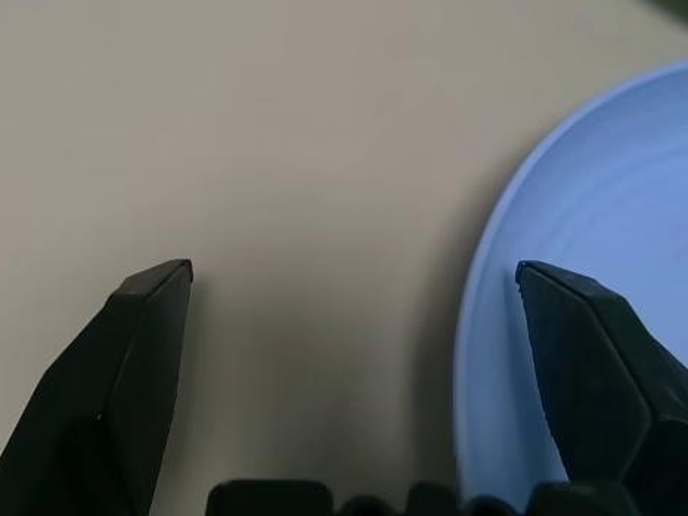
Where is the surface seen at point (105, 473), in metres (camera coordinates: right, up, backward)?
(-0.033, -0.029, -0.078)

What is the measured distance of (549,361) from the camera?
112mm

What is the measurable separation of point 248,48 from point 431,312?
10.1cm

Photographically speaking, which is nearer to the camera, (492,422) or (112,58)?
(492,422)

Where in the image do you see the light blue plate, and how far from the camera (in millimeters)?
(638, 231), 156 millimeters

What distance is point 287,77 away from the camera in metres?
0.18

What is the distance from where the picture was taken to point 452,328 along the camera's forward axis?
0.14 meters

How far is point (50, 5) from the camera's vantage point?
17.8 cm

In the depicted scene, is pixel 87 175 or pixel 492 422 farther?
pixel 87 175

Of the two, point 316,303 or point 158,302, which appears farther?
point 316,303

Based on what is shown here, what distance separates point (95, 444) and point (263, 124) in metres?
0.11

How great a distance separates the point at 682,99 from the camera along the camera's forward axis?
16.2cm

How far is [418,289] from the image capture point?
15.0 cm

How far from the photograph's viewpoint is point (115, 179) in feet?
0.52

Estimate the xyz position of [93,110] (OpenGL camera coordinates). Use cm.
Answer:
(-7.4, 4.4, -16.7)

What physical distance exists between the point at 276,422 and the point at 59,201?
84 mm

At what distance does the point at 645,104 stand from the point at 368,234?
8.3 centimetres

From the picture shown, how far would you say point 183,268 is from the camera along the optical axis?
0.12 meters
